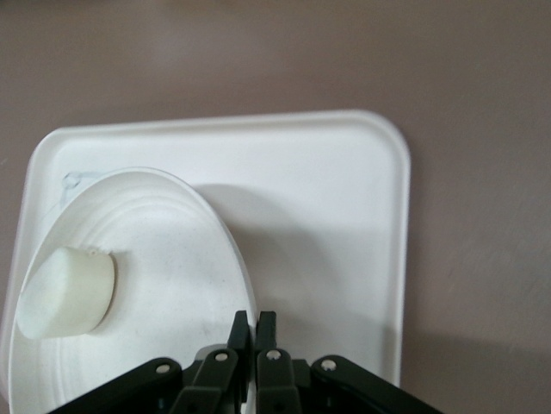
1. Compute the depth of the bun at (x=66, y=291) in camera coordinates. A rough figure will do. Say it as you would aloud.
Eight inches.
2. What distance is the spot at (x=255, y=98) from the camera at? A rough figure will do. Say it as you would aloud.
Nine inches.
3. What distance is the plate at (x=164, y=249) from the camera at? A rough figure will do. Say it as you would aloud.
Eight inches.
